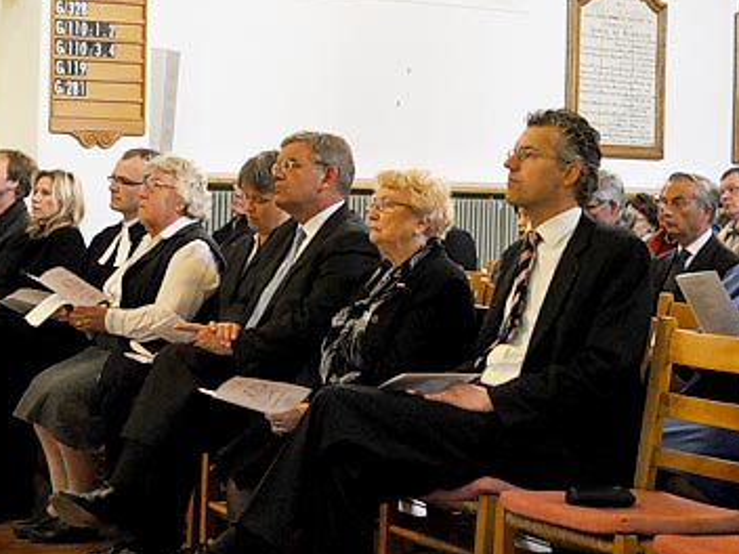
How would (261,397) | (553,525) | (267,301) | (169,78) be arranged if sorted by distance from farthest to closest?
1. (169,78)
2. (267,301)
3. (261,397)
4. (553,525)

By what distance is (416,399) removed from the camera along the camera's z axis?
3.42m

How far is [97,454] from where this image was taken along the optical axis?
509 centimetres

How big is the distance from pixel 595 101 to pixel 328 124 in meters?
1.71

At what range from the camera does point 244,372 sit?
423 centimetres

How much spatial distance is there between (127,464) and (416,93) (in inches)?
207

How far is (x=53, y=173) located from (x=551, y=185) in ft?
8.83

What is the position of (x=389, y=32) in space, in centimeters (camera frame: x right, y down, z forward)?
(11, -139, 915)

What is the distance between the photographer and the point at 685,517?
119 inches

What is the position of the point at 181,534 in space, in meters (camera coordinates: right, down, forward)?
(-0.51, 0.70, 4.41)

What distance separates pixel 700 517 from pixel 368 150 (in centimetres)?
623

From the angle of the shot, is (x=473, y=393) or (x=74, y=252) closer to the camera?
(x=473, y=393)

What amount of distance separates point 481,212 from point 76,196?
3910mm

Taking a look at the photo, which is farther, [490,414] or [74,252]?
[74,252]

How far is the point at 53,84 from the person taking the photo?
27.2ft

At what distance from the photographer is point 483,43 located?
9379 millimetres

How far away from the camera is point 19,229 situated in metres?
6.15

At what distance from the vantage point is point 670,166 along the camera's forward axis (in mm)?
9948

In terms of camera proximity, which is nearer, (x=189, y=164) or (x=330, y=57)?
(x=189, y=164)

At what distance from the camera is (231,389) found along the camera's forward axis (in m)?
3.67

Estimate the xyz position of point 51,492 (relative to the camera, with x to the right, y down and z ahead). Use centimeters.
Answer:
(-105, 71, 531)

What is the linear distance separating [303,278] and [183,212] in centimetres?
91

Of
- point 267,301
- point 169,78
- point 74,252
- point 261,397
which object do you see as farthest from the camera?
point 169,78
